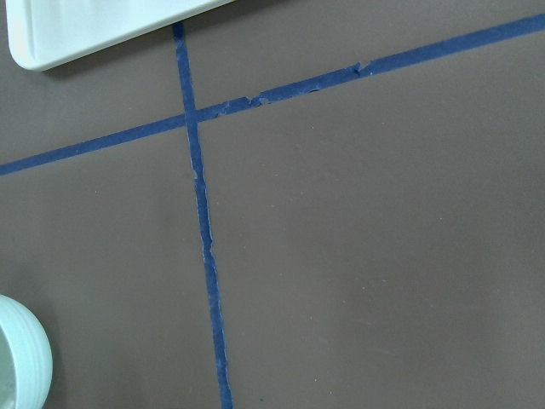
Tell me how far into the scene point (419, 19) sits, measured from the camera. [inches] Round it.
10 inches

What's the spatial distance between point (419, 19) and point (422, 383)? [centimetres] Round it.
23 centimetres

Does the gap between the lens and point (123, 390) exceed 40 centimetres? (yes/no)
no

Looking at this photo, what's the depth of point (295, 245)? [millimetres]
278 millimetres

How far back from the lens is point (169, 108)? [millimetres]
316 millimetres

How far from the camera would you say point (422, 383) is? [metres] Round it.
0.25 metres

